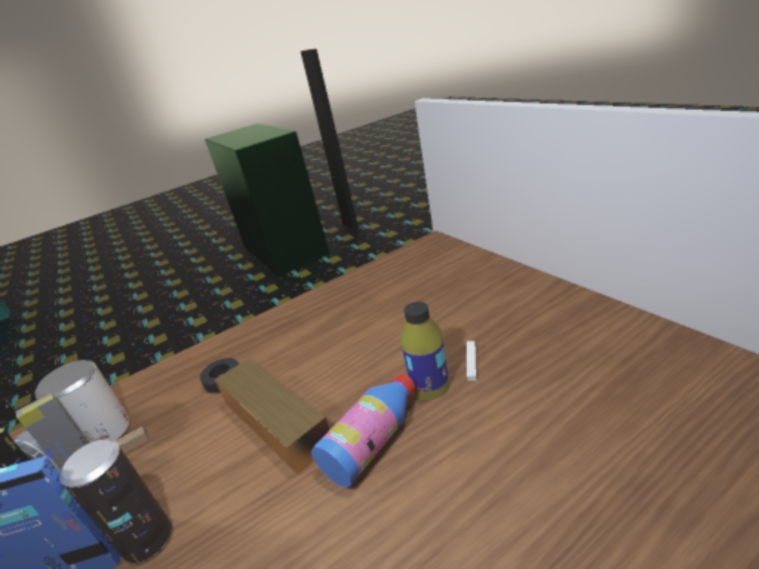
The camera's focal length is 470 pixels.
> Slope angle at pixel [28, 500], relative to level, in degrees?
90°
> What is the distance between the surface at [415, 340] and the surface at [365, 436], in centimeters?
12.7 centimeters
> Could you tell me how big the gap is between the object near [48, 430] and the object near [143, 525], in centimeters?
13.5 centimeters
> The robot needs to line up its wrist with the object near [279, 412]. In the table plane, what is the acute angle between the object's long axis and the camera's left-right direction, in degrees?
47°
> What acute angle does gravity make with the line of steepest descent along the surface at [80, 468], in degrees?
89°
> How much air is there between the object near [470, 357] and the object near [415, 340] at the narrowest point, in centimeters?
2.4 centimeters
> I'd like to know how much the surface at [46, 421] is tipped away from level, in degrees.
90°
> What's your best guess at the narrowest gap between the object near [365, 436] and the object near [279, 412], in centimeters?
1.1 centimeters
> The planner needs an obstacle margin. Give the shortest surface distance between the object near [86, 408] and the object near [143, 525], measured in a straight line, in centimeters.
16.4 centimeters
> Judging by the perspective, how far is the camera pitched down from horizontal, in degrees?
30°
